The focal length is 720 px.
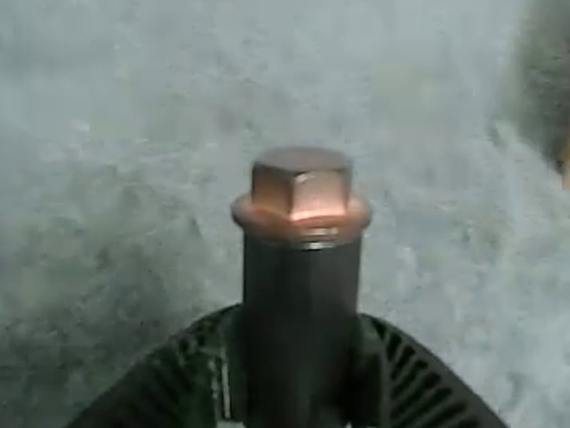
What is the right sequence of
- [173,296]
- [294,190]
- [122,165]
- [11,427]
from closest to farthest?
[294,190], [11,427], [173,296], [122,165]

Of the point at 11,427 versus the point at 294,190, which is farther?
the point at 11,427

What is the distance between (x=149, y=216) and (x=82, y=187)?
2.6 centimetres

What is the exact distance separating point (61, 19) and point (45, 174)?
0.300 feet

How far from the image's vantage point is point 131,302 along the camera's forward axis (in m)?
0.222

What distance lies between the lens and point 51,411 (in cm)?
19.9

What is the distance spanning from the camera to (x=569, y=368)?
0.216m

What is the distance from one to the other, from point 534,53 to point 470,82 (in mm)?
41

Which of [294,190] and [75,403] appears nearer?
[294,190]

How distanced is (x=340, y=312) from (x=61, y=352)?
0.401 ft

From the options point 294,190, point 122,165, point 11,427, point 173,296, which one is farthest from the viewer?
point 122,165

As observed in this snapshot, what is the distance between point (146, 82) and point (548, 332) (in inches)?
6.99

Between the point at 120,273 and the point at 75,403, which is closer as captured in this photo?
the point at 75,403

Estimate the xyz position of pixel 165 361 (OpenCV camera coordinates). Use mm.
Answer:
(-18, 22, 109)

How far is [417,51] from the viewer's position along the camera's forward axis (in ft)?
1.035

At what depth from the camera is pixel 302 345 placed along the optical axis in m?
0.113

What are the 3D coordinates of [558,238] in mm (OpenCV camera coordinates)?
(97, 9, 249)

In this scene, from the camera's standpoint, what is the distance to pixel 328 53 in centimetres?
31.0

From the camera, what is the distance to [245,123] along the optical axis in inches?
10.93

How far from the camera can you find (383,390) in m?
0.106

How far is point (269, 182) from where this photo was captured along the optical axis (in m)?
0.111

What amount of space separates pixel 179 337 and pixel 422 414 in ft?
0.132

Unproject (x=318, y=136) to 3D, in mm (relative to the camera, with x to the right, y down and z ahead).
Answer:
(13, -30, 276)
